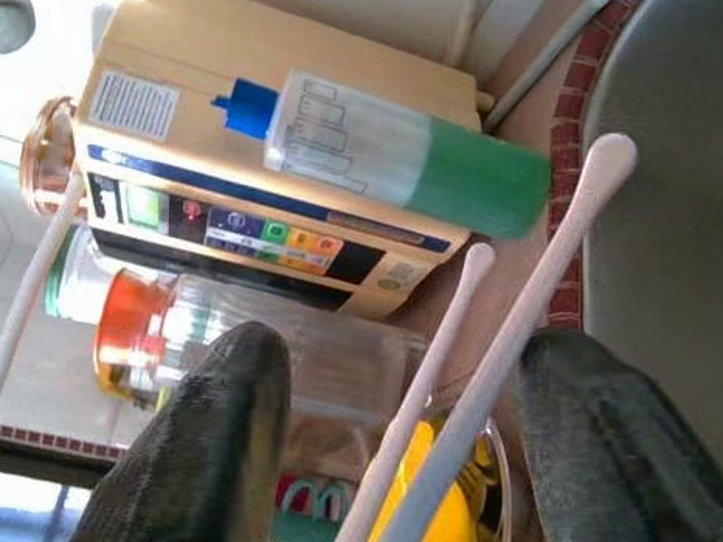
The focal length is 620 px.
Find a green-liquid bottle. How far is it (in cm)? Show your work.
Location: (397, 145)
Edges: (233, 103), (544, 203)
Span in the image = √((544 − 233)² + (203 − 103)²) = 327 px
Physical span ≈ 19.3 cm
Depth = focal length × physical span / span in the image = 620 × 19.3 / 327 = 36.6 cm
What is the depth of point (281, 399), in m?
0.088
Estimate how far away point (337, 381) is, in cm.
46.4
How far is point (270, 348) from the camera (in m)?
0.088
